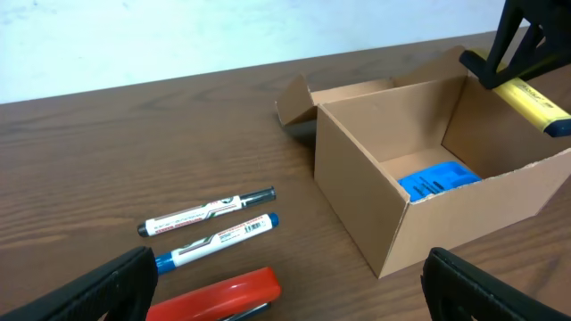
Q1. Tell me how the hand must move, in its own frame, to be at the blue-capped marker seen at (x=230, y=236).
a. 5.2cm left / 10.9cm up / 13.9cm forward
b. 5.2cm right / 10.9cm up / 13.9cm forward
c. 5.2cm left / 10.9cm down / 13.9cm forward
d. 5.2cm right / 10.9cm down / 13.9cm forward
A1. c.

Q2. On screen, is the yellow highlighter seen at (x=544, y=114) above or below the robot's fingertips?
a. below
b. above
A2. b.

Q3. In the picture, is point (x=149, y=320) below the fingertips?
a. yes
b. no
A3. a.

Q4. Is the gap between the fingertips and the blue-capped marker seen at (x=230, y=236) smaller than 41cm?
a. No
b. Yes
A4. b.

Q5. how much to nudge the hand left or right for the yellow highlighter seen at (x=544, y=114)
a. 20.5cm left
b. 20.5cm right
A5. b.

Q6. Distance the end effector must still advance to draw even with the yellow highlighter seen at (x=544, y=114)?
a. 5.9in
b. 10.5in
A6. a.

